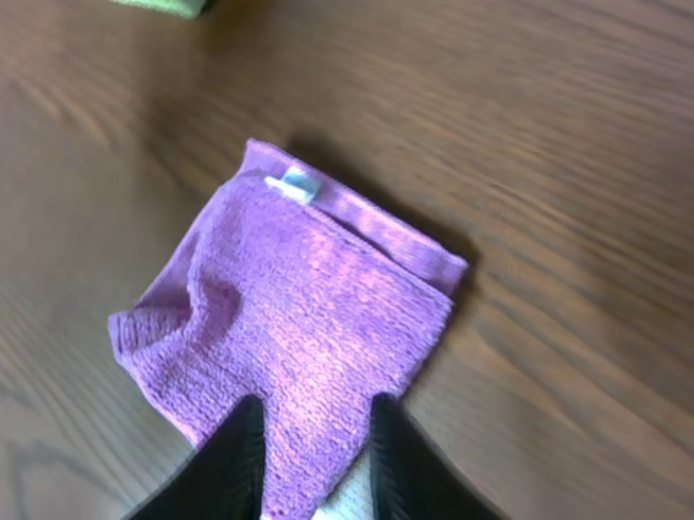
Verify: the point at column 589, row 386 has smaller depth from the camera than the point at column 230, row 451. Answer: No
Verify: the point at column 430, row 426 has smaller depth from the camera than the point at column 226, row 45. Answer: Yes
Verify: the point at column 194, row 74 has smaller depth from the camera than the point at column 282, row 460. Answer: No
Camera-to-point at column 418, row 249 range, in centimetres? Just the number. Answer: 23.5
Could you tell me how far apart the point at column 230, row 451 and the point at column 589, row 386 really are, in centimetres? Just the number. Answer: 21.2
